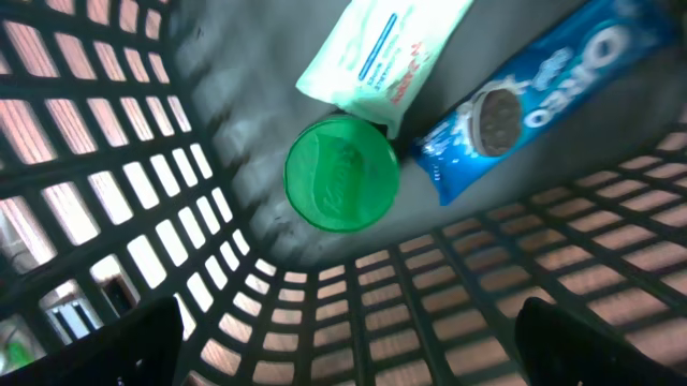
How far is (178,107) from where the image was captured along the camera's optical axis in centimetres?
24.1

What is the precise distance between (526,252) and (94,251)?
0.757ft

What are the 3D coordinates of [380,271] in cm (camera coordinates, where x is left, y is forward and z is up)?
(-2.5, 25.5, -5.7)

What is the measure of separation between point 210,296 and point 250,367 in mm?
48

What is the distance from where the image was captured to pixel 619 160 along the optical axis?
0.270 m

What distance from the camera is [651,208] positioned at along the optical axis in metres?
0.213

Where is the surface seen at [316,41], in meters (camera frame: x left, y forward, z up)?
(0.022, 0.253, 0.111)

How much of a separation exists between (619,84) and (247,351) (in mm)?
323

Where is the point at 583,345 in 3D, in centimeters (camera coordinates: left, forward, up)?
(-4.8, 6.9, -3.1)

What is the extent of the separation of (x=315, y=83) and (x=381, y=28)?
0.057 m

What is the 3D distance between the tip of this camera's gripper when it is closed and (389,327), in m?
0.117

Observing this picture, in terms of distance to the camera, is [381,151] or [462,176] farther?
[462,176]

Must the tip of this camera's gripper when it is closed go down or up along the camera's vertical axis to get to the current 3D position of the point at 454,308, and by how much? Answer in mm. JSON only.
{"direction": "down", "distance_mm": 31}

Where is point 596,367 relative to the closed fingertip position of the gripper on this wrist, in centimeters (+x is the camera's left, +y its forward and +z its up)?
(-4.9, -3.0, 0.1)

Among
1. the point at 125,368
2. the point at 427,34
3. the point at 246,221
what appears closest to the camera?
the point at 125,368

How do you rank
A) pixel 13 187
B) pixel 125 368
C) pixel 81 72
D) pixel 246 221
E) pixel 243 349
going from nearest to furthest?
pixel 125 368 < pixel 13 187 < pixel 81 72 < pixel 243 349 < pixel 246 221

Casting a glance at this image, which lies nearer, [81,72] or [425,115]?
[81,72]

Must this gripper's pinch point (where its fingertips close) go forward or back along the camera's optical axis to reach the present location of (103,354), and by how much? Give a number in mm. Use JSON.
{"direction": "back", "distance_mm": 26}

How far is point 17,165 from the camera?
12.8 centimetres

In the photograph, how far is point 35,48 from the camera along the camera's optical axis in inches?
5.80

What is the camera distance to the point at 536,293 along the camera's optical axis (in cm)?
18.6

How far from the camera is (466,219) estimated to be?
278 mm

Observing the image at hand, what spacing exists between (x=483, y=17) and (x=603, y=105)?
0.117 metres

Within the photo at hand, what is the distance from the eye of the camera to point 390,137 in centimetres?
25.7

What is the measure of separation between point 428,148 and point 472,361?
0.472ft

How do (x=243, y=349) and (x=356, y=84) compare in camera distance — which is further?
(x=356, y=84)

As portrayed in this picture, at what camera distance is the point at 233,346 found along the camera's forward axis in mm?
196
